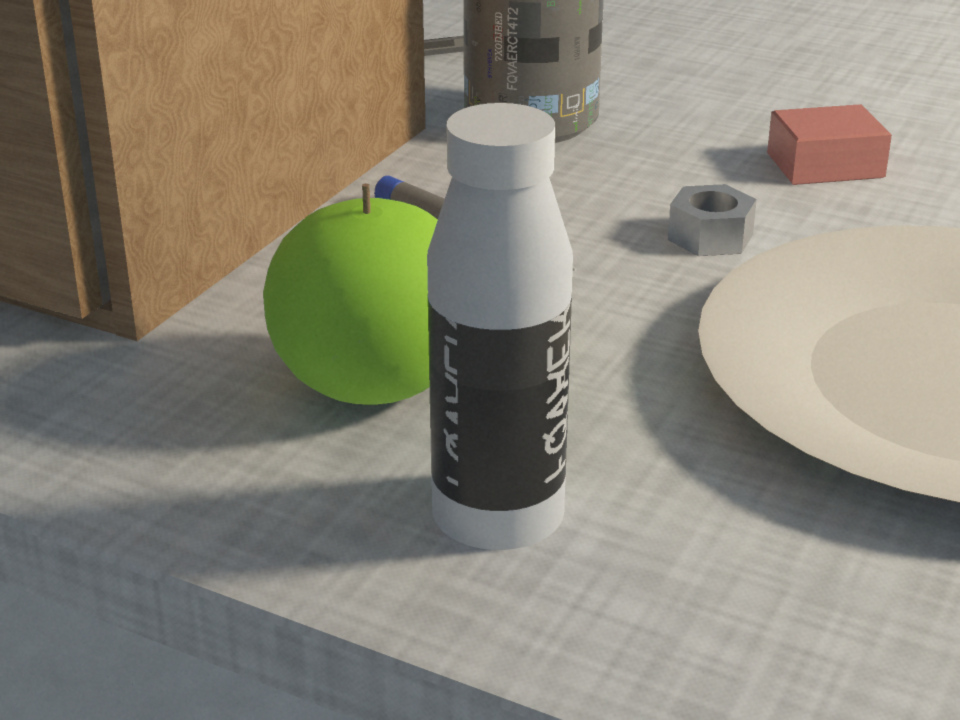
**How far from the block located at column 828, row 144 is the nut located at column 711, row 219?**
The real-world distance between the nut located at column 711, row 219 and the block located at column 828, row 144 is approximately 93 millimeters.

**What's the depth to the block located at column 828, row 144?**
The depth of the block located at column 828, row 144 is 702 millimeters.

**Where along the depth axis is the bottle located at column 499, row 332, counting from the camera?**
Seen from the camera, the bottle located at column 499, row 332 lies at a depth of 446 millimeters.

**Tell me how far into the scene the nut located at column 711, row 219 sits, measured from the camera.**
The image puts the nut located at column 711, row 219 at a depth of 644 millimeters.

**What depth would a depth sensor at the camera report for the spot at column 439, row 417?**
The camera's distance to the spot at column 439, row 417 comes out to 473 millimeters.

